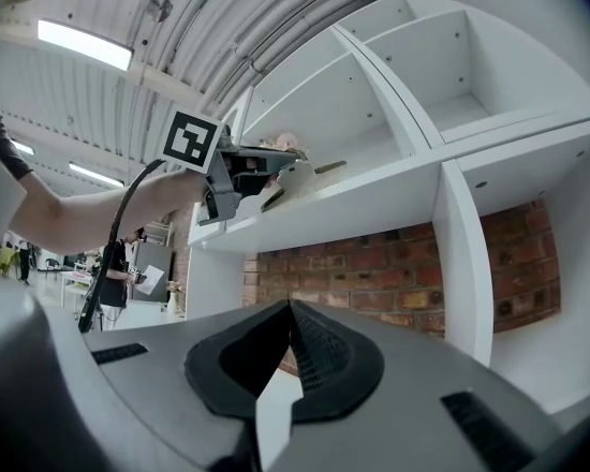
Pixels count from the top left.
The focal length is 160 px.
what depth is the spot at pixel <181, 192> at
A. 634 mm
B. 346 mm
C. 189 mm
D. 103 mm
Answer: C
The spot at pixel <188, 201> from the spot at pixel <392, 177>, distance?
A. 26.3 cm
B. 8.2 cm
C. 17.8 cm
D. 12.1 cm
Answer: A
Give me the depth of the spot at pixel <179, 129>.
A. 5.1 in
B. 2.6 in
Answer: A
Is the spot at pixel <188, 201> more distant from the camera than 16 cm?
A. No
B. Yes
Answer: B
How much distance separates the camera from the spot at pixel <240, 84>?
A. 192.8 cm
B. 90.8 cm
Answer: B
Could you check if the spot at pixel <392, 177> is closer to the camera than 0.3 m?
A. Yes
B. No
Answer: A
